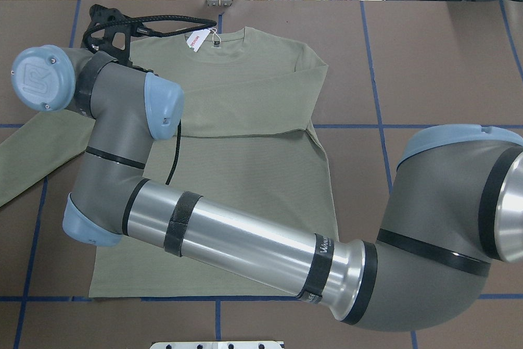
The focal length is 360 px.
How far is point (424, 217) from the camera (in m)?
0.380
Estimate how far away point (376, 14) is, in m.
1.028
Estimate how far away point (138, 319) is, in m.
0.739
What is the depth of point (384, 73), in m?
0.956
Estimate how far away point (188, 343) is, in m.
0.714
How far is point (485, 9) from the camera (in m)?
1.039
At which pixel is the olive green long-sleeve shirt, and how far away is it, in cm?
(249, 133), 88.8 cm
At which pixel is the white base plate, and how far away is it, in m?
(220, 348), 0.704 m
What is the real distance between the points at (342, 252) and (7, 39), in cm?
102.8
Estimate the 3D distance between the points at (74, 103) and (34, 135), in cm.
52.4
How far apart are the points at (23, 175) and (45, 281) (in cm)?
25.5
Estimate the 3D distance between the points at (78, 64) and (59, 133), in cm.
51.0
